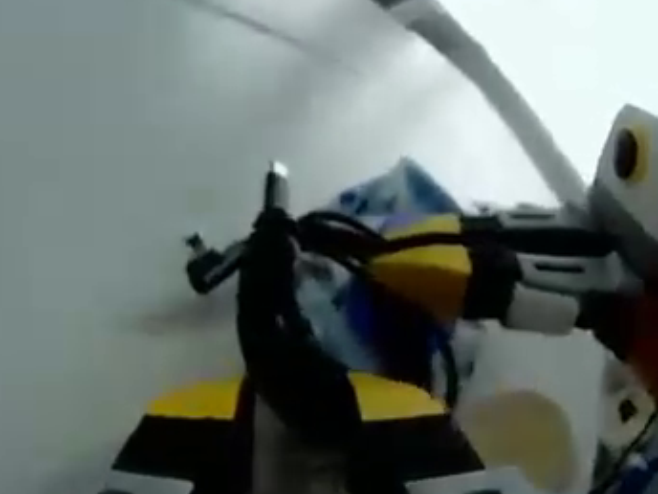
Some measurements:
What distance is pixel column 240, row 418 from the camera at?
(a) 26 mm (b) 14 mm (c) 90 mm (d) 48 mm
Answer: (c) 90 mm
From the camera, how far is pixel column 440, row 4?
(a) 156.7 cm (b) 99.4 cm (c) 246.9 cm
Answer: (c) 246.9 cm
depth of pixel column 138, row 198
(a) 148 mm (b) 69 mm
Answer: (a) 148 mm
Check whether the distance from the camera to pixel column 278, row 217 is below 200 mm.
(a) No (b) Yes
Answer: (b) Yes
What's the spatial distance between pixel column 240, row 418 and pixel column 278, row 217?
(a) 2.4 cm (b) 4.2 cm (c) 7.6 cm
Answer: (c) 7.6 cm
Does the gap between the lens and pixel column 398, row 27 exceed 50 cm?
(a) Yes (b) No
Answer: (a) Yes
